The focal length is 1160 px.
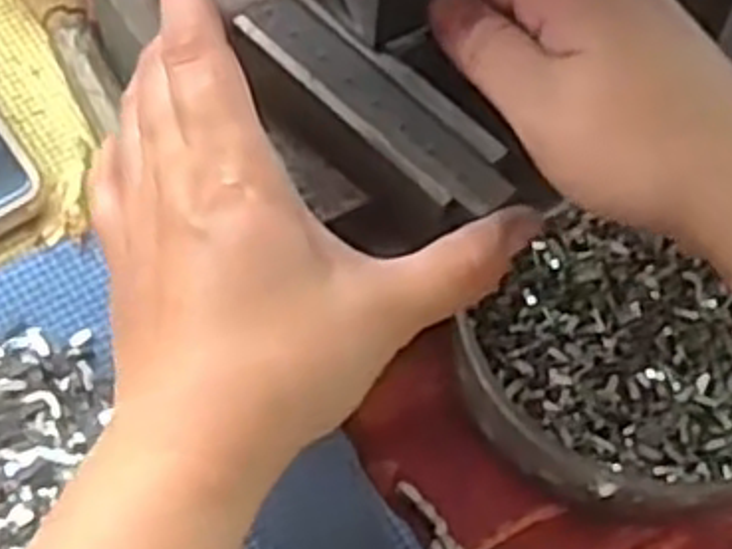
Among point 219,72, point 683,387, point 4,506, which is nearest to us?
point 219,72

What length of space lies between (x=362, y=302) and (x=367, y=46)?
3.45 inches

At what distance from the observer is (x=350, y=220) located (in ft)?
1.209

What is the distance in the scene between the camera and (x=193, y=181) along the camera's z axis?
0.317m

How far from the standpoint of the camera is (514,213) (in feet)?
1.114

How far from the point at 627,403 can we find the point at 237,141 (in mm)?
184

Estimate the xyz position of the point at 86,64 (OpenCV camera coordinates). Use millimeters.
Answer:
(-111, -83, 465)

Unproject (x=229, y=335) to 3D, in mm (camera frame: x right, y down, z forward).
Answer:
(-36, 16, 306)

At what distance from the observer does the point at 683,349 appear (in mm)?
431

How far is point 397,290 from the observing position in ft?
1.054

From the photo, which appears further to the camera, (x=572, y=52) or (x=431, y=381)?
(x=431, y=381)

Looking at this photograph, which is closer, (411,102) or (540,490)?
(411,102)

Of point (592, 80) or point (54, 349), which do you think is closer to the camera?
point (592, 80)

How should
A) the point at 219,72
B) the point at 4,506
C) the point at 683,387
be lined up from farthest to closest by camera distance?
the point at 683,387, the point at 4,506, the point at 219,72

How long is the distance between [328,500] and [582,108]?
16.2cm

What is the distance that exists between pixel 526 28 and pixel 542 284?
11.5 cm

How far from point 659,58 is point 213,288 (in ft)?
0.445

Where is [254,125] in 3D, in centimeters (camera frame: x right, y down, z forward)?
(-3.1, -4.1, 32.3)

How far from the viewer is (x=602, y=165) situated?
0.329 metres

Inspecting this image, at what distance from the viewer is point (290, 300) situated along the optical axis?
31.1 cm

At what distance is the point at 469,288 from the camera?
1.079 feet

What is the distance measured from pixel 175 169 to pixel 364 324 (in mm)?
68

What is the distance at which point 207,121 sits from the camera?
12.57 inches
